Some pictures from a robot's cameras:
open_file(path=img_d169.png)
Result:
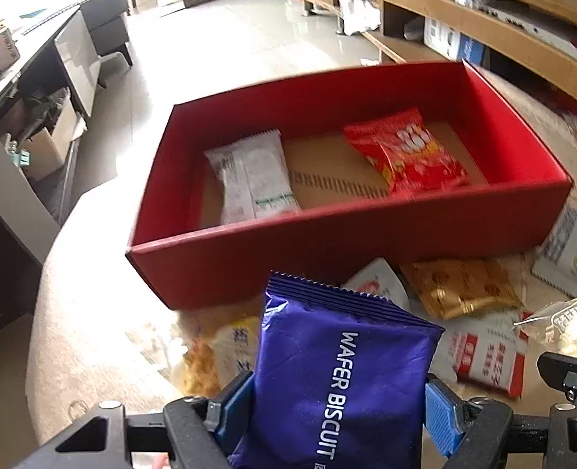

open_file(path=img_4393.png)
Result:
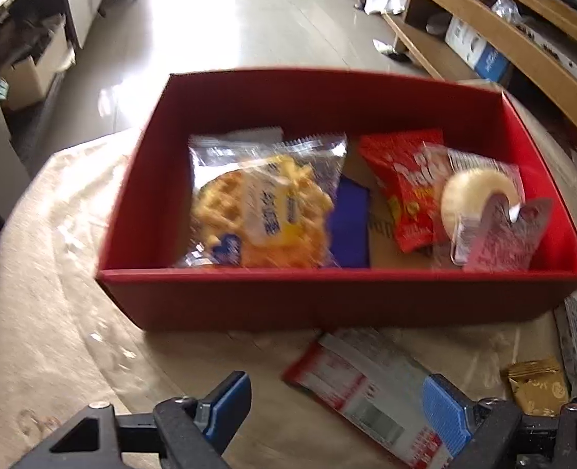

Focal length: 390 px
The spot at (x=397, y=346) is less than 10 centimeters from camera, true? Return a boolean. False
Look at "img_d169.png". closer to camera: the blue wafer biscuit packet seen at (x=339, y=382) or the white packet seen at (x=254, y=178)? The blue wafer biscuit packet
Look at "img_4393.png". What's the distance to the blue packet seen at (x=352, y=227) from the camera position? 25.0 centimeters
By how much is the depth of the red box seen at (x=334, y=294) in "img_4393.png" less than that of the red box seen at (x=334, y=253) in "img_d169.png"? 4.2 centimeters
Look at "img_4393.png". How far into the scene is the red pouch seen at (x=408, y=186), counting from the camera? 25.7 centimeters
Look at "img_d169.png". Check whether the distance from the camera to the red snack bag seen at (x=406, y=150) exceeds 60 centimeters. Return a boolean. False
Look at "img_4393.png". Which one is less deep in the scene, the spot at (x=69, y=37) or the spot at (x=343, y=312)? The spot at (x=343, y=312)
